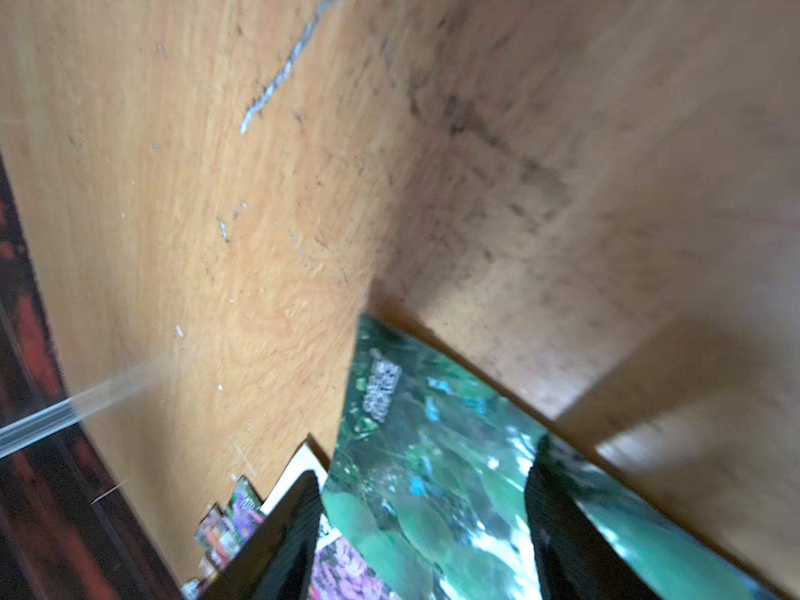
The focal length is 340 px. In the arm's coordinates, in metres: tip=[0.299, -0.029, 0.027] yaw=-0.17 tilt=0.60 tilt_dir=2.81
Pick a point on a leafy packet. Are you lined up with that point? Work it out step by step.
Leafy packet: at (396, 402)
Going straight down, the gripper lands at: (446, 446)
Gap right in the picture ≈ -0.019 m
Gap up in the picture ≈ 0.007 m
Picture right, in the arm's axes = (cos(yaw), sin(yaw)) = (cos(-0.17), sin(-0.17)) = (0.986, -0.169)
Picture up, in the arm's axes = (-sin(yaw), cos(yaw)) = (0.169, 0.986)
Move = gap right × picture right + gap up × picture up = -0.019 × (0.986, -0.169) + 0.007 × (0.169, 0.986) = (-0.018, 0.010) m
Goal = tip + move = (0.299, -0.029) + (-0.018, 0.010) = (0.281, -0.019) m
Length of the move = √((-0.018)² + 0.010²) = 0.021 m
Lined up (within 0.02 m)? 0.021 ≥ 0.02, so no
